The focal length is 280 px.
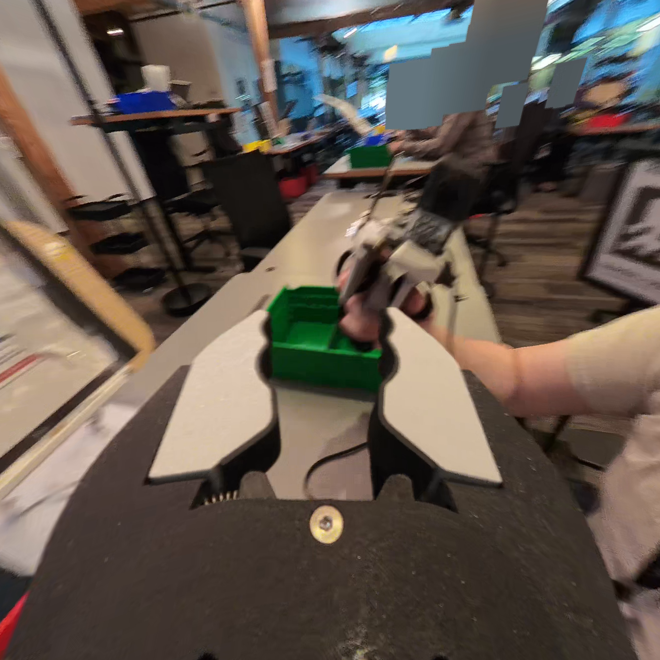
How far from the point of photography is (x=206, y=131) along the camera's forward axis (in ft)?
9.032

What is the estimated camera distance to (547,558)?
0.160 feet

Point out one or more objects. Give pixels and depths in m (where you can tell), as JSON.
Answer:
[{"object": "thin black cable", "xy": [320, 463]}, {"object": "grey table", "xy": [321, 421], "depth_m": 0.471}, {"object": "green bin", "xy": [314, 360], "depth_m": 0.486}]

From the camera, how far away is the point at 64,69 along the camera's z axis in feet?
12.330

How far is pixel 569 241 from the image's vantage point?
2.553 metres

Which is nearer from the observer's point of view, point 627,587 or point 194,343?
point 627,587

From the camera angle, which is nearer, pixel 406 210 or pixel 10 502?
pixel 10 502

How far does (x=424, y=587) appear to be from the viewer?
1.67 inches

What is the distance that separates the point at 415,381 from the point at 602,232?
0.887 metres

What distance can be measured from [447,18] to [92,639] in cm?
732.2

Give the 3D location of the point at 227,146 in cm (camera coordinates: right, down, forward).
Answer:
(-110.4, -198.3, 298.9)

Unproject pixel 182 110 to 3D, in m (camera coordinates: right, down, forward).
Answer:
(-1.009, -1.494, 1.887)

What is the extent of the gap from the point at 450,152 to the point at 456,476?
2.382 m

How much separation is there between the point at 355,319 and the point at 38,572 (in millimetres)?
220

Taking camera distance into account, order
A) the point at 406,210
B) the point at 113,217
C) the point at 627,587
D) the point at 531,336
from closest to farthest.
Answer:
the point at 627,587 < the point at 406,210 < the point at 531,336 < the point at 113,217

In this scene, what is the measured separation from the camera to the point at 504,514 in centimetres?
5.5

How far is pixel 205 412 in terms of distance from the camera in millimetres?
74

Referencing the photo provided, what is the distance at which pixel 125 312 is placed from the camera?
42.4 cm
